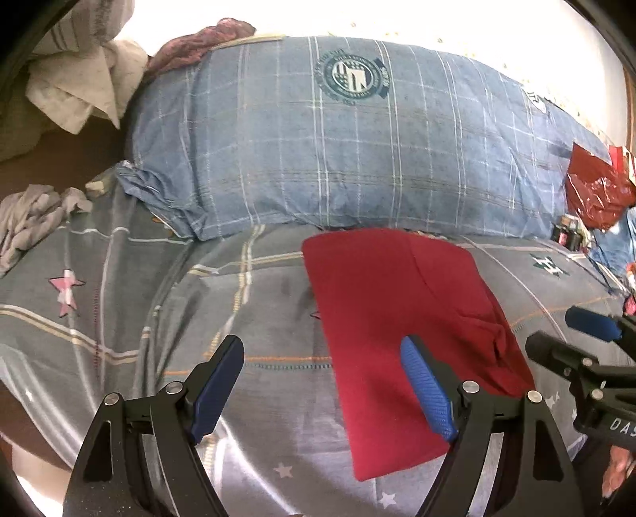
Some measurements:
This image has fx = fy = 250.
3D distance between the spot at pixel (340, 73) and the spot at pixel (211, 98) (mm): 292
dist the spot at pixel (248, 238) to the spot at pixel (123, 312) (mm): 269
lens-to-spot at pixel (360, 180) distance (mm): 480
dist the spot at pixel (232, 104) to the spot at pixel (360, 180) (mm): 333
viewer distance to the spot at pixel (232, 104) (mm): 426
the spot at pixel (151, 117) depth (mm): 412
